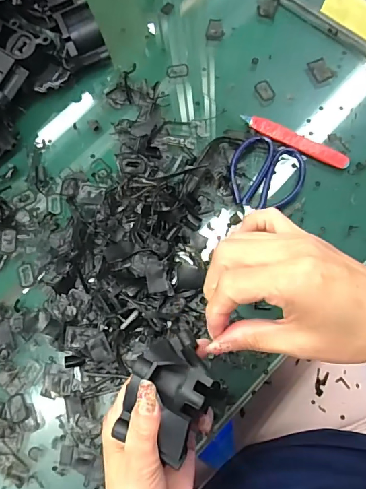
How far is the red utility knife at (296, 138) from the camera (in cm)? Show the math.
Edge pixels: (241, 115), (348, 165)
True size parallel to the image plane ≈ 12.1 cm
Size in pixels = sqrt((348 - 241)^2 + (165 - 115)^2) = 118 px
Focal length ≈ 390 px
Depth = focal length * true size / size in pixels = 390 * 12.1 / 118 = 40.0 cm
